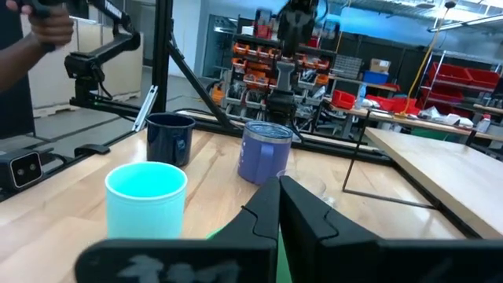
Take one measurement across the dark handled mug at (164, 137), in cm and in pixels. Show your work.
True span ≈ 8.4 cm
Edges: (147, 135), (190, 142)
Span in pixels = √((190 − 147)² + (142 − 135)²) = 44 px
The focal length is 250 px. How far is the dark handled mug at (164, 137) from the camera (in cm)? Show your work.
Depth = focal length × true span ÷ span in pixels = 250 × 8.4 ÷ 44 = 47.7 cm
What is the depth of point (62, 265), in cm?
26.3
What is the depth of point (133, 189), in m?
0.313
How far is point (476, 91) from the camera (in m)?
4.026
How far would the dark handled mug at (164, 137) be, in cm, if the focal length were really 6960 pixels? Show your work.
Depth = focal length × true span ÷ span in pixels = 6960 × 8.4 ÷ 44 = 1328.7 cm
